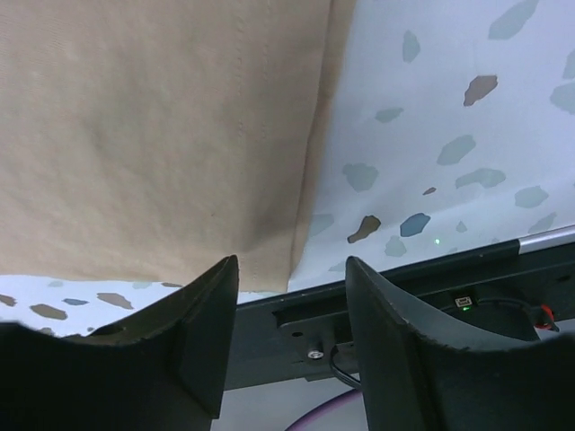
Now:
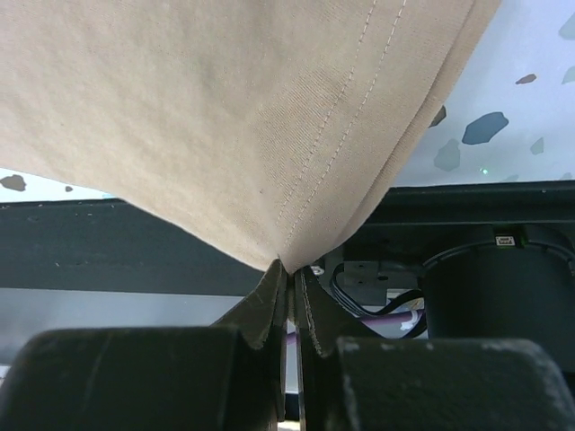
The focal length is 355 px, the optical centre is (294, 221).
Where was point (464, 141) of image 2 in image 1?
[402, 235]
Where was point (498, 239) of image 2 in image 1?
[457, 301]
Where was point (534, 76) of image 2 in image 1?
[434, 188]
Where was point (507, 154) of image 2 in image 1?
[440, 236]
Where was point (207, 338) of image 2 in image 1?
on the gripper
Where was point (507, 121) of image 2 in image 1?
[429, 217]
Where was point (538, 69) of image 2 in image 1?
[435, 183]
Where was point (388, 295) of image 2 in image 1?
hidden
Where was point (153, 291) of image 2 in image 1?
hidden
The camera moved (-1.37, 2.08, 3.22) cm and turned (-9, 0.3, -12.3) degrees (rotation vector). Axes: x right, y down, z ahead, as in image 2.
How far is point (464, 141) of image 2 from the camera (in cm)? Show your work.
In image 1: (402, 235)
Lens distortion: small
With the camera's turn undone = (402, 235) rotated by (9, -0.3, 12.3) degrees = (401, 202)
Disparity in x = 401 − 464 = -63 px
Pixels from centre = 401 − 294 = 107 px
Depth = (focal length × move right − pixels from centre × move ahead) / disparity = (355 × (-1.37) − 107 × 3.22) / (-63) = (-486.35 − 344.54) / (-63) = -830.89 / (-63) = 13.2 cm
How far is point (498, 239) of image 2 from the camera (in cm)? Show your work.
In image 1: (457, 301)
Lens distortion: small
With the camera's turn undone = (457, 301) rotated by (9, -0.3, 12.3) degrees = (436, 276)
Disparity in x = 436 − 498 = -62 px
Pixels from centre = 436 − 294 = 142 px
Depth = (focal length × move right − pixels from centre × move ahead) / disparity = (355 × (-1.37) − 142 × 3.22) / (-62) = (-486.35 − 457.24) / (-62) = -943.59 / (-62) = 15.2 cm
